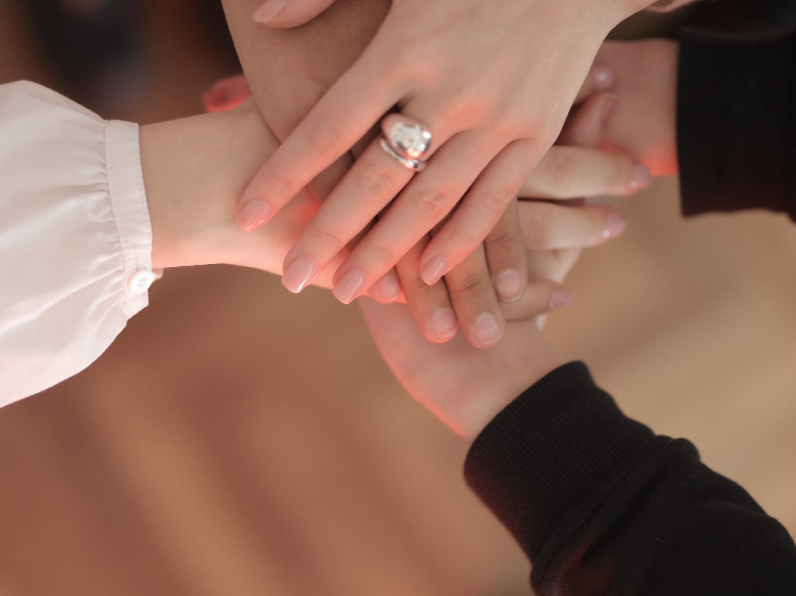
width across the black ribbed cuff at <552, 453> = 0.060 m.
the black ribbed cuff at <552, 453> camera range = 0.507 m.
